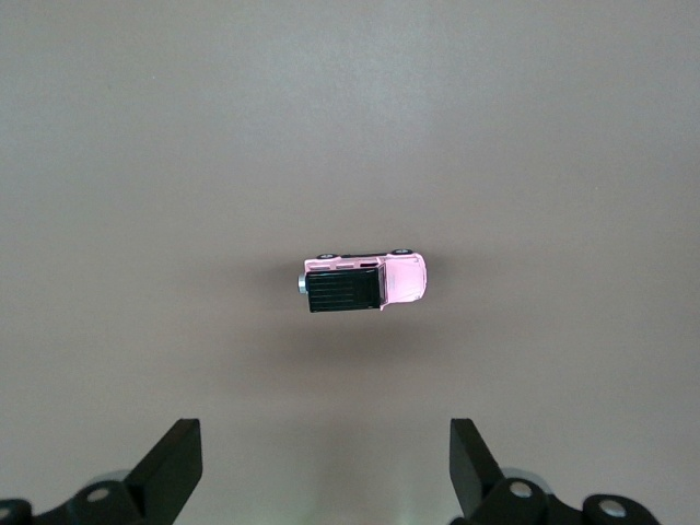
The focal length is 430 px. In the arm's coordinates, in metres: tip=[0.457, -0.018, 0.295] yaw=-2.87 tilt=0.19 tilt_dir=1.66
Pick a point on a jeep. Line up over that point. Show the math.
Jeep: at (363, 281)
Going straight down, the gripper lands at: (353, 248)
Gap right in the image ≈ 0.011 m
Gap up in the image ≈ -0.021 m
Image right, in the arm's axes = (cos(yaw), sin(yaw)) = (cos(-2.87), sin(-2.87)) = (-0.963, -0.268)
Image up, in the arm's axes = (-sin(yaw), cos(yaw)) = (0.268, -0.963)
Move = gap right × image right + gap up × image up = 0.011 × (-0.963, -0.268) + (-0.021) × (0.268, -0.963) = (-0.016, 0.017) m
Target = tip + move = (0.457, -0.018) + (-0.016, 0.017) = (0.441, -0.001) m
Distance to move = √((-0.016)² + 0.017²) = 0.023 m
Already lined up (within 0.02 m)? 0.023 ≥ 0.02, so no
